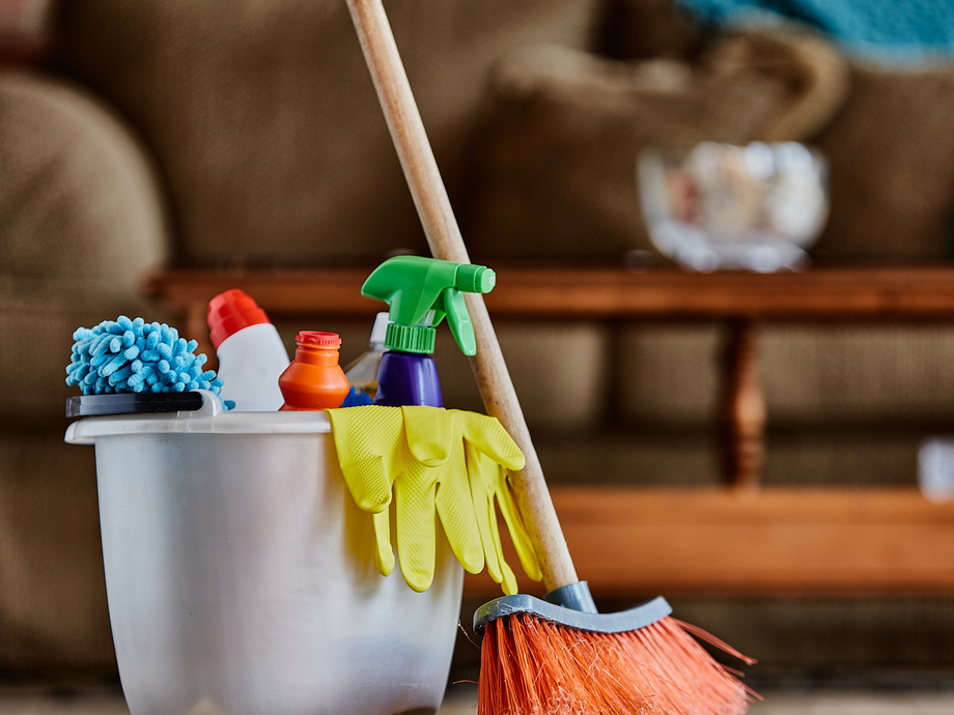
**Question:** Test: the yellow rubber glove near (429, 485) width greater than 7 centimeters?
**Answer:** yes

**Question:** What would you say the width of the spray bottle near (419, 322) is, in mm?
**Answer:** Around 93 millimeters, I'd say.

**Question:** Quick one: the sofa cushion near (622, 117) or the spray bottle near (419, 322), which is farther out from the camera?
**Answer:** The sofa cushion, by depth.

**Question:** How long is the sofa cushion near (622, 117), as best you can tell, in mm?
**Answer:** It comes to about 557 millimeters.

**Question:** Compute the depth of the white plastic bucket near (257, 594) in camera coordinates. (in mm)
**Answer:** 1285 millimeters from the camera.

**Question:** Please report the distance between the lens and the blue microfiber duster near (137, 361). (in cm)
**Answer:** Looks like 128.7 centimeters.

